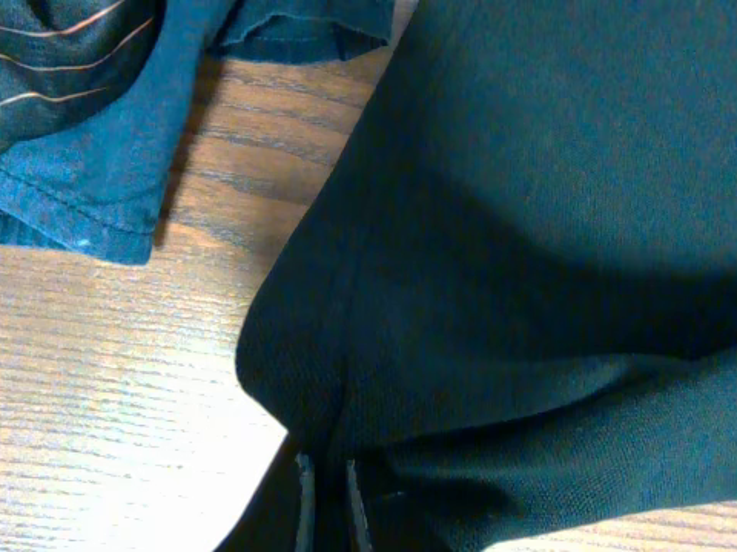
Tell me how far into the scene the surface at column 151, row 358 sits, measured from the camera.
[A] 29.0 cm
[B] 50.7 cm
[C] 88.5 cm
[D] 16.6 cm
[D]
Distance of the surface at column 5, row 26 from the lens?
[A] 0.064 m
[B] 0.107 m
[B]
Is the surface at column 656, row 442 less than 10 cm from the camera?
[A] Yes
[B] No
[B]
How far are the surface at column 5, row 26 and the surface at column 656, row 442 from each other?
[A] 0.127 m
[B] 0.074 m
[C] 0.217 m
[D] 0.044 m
[C]
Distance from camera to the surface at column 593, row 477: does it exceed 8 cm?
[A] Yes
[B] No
[A]
